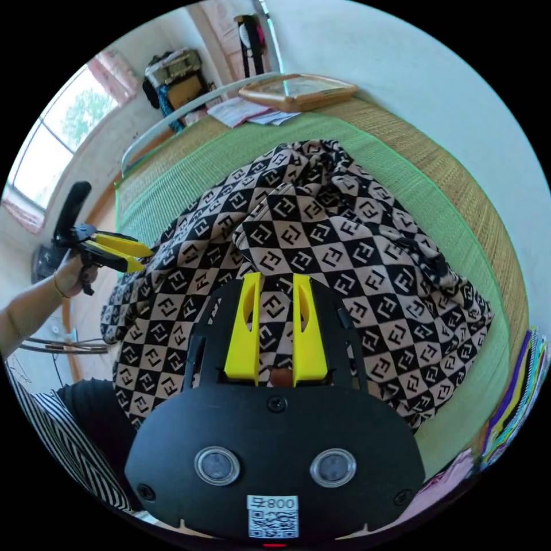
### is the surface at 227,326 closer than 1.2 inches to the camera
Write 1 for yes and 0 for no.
0

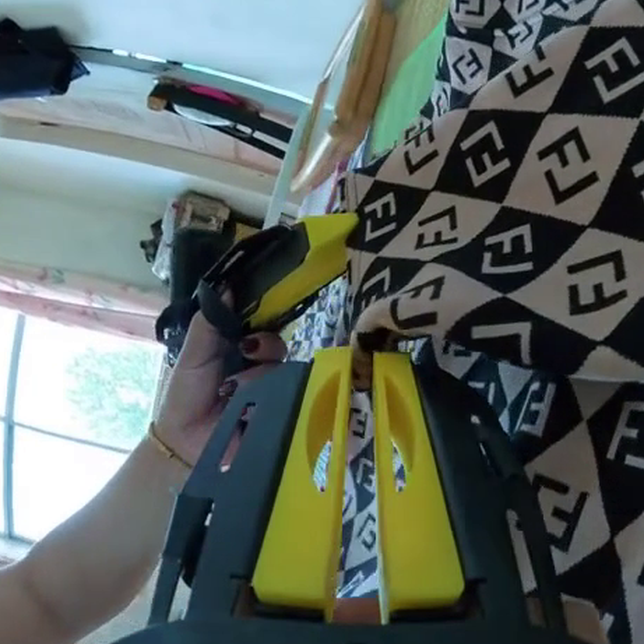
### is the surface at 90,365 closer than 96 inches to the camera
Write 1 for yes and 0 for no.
0

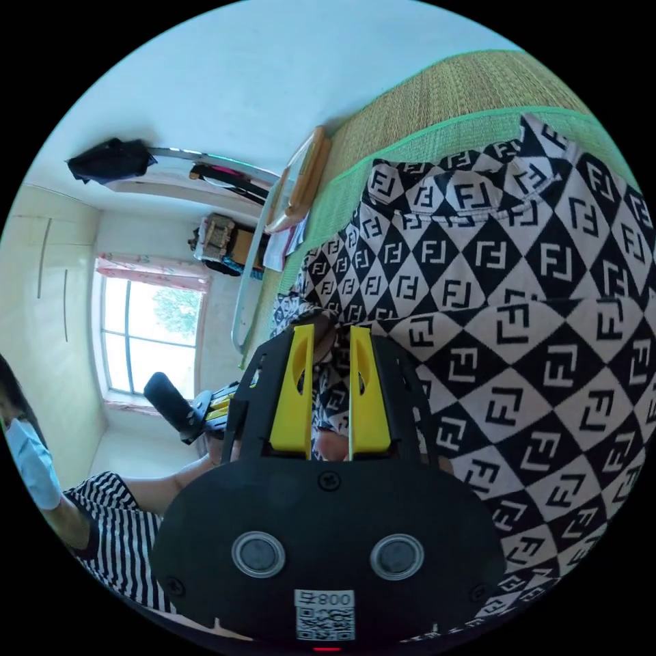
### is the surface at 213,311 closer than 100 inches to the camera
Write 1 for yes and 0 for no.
0

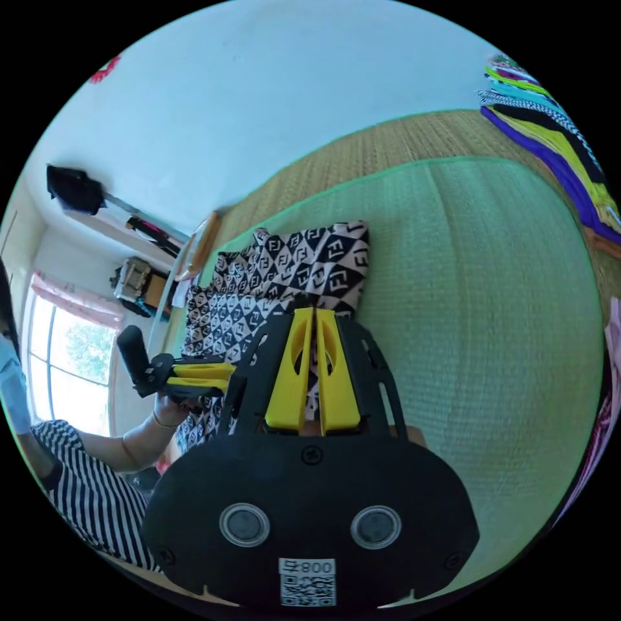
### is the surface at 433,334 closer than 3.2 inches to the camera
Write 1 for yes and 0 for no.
0

